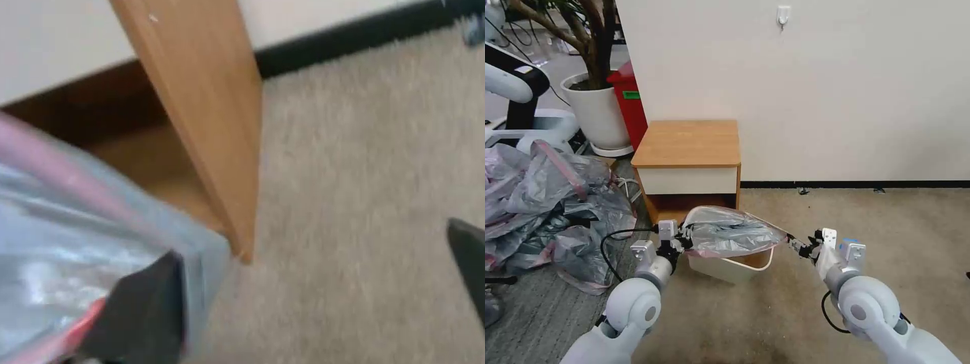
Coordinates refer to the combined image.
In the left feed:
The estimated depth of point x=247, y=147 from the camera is 0.640 metres.
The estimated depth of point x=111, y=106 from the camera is 0.812 metres.
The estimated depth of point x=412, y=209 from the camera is 0.535 metres.
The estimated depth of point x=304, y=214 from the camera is 0.596 metres.
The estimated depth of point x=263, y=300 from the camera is 0.544 metres.
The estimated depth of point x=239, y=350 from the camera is 0.512 metres.
